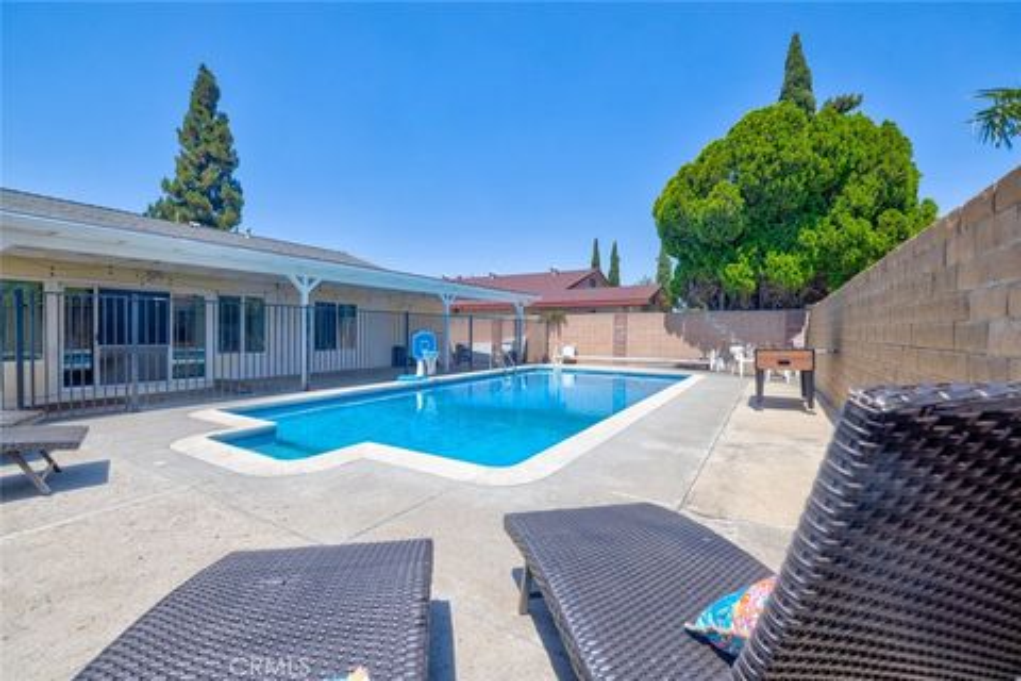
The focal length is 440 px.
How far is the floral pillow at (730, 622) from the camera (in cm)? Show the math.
Edge pixels: (775, 575), (725, 655)
Real span: about 27.9 cm
Span in the image = sqrt((775 - 725)^2 + (655 - 575)^2) = 94 px
Depth = focal length * real span / span in the image = 440 * 27.9 / 94 = 130.6 cm
